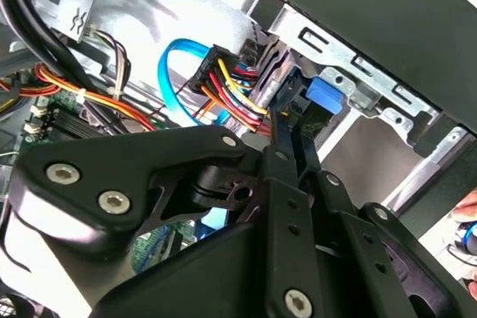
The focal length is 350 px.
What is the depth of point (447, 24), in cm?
12.7
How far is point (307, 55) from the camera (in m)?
0.138
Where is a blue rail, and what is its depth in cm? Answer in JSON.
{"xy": [325, 95], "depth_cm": 15.3}
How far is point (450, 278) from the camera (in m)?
0.097
